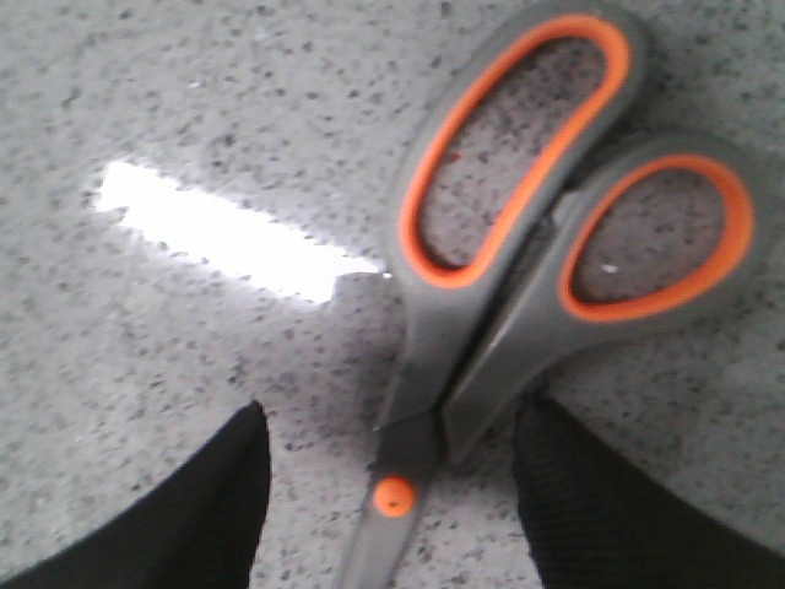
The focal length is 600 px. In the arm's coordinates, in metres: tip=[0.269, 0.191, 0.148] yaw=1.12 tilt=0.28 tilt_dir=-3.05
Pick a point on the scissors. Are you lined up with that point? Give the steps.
Scissors: pixel (491, 269)
Going straight down, the gripper lands at: (417, 397)
Error right in the image ≈ 0.018 m
Error up in the image ≈ 0.032 m
Image right, in the arm's axes = (cos(yaw), sin(yaw)) = (cos(1.12), sin(1.12)) = (0.436, 0.900)
Image up, in the arm's axes = (-sin(yaw), cos(yaw)) = (-0.900, 0.436)
Move = error right × image right + error up × image up = 0.018 × (0.436, 0.900) + 0.032 × (-0.900, 0.436) = (-0.021, 0.030) m
New position = tip + move = (0.269, 0.191) + (-0.021, 0.030) = (0.248, 0.221) m
Length of the move = √((-0.021)² + 0.030²) = 0.037 m
Lined up (within 0.02 m)? 0.037 ≥ 0.02, so no
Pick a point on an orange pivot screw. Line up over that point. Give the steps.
Orange pivot screw: pixel (393, 496)
Going straight down, the gripper lands at: (417, 397)
Error right in the image ≈ -0.007 m
Error up in the image ≈ -0.023 m
Image right, in the arm's axes = (cos(yaw), sin(yaw)) = (cos(1.12), sin(1.12)) = (0.436, 0.900)
Image up, in the arm's axes = (-sin(yaw), cos(yaw)) = (-0.900, 0.436)
Move = error right × image right + error up × image up = -0.007 × (0.436, 0.900) + (-0.023) × (-0.900, 0.436) = (0.018, -0.016) m
New position = tip + move = (0.269, 0.191) + (0.018, -0.016) = (0.287, 0.175) m
Length of the move = √(0.018² + (-0.016)²) = 0.024 m
Lined up before the move (within 0.02 m)? 0.024 ≥ 0.02, so no
